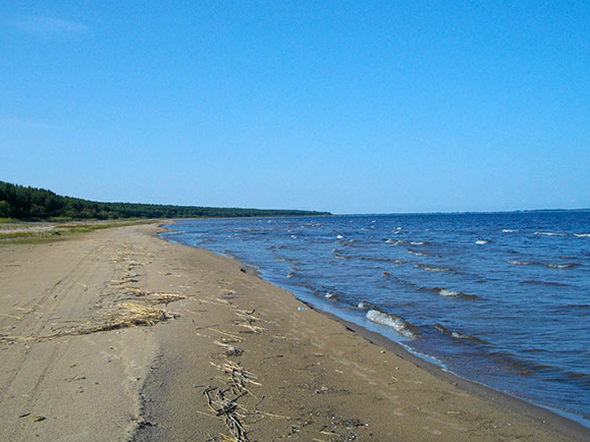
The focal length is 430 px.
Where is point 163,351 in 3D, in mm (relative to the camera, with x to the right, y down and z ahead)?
(-2009, 1993, 6547)

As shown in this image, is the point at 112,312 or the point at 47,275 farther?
the point at 47,275

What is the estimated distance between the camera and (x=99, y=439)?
383 cm

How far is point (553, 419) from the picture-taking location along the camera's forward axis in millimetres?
5712

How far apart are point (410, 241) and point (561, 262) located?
1675cm

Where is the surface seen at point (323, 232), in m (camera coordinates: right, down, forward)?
(3.75, 1.60, 59.49)

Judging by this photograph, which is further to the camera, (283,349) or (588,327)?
(588,327)

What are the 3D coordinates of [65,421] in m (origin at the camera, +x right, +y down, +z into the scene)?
(-2.22, 1.94, 4.12)

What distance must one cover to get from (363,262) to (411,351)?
580 inches

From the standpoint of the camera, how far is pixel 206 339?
749 cm

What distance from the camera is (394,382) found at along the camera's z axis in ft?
20.8

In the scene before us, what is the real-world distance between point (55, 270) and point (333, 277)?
1048 centimetres

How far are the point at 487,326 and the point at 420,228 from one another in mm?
62170

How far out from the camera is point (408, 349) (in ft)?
28.5

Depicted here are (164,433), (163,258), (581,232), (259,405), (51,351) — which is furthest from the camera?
(581,232)

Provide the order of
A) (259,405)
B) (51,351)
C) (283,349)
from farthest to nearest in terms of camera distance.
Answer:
(283,349) > (51,351) > (259,405)

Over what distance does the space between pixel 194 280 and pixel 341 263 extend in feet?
34.6

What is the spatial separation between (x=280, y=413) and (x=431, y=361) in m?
4.11

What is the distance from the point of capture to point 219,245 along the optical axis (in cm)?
3544

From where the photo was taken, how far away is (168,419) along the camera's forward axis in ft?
14.4

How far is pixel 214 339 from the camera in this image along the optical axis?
7.56 metres

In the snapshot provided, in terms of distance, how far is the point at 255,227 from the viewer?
76943 mm

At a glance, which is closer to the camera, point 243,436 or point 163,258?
point 243,436
